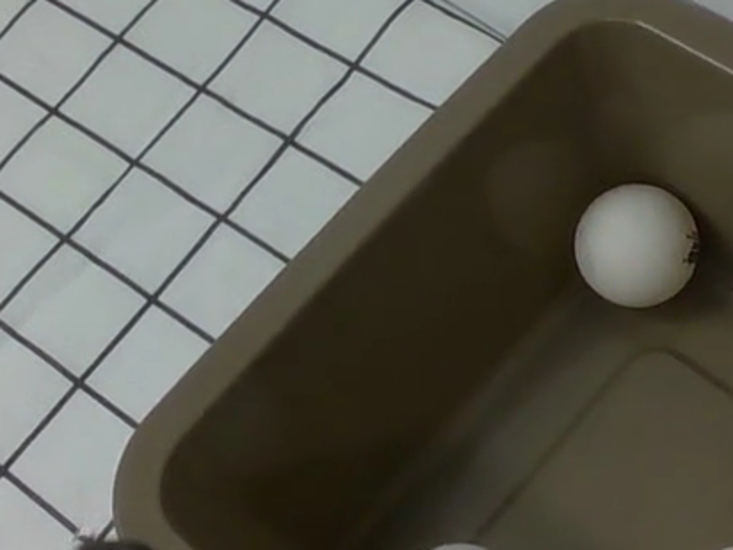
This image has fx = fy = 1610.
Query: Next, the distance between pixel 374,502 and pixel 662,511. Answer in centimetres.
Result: approx. 9 cm
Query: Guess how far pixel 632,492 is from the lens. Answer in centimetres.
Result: approx. 51 cm
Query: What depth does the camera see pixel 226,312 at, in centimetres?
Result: approx. 58 cm
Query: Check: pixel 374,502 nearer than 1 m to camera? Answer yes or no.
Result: yes
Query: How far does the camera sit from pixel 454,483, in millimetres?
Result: approx. 524 mm
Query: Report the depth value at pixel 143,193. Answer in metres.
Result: approx. 0.61 m
